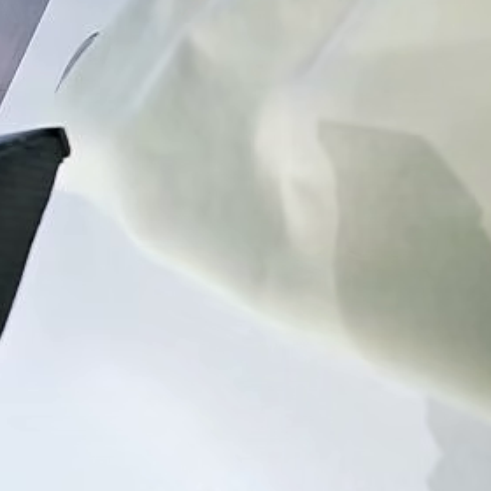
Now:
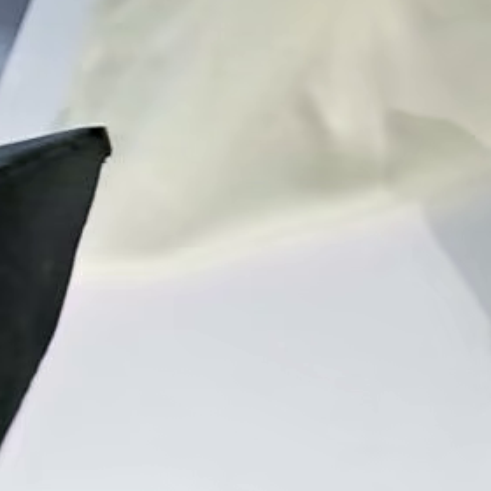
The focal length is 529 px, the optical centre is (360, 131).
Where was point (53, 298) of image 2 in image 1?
on the gripper
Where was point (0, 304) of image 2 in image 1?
on the gripper
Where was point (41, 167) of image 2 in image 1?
on the gripper
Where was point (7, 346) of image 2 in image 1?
on the gripper
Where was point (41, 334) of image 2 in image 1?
on the gripper
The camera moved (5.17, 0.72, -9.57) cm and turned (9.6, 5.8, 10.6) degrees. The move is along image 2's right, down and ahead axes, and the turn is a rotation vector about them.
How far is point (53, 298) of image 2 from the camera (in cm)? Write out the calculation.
In image 1: it moves with the camera, so can't triangulate
Depth by eye ≈ 8.1 cm
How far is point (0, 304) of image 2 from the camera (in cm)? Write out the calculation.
In image 1: it moves with the camera, so can't triangulate
Depth by eye ≈ 6.8 cm
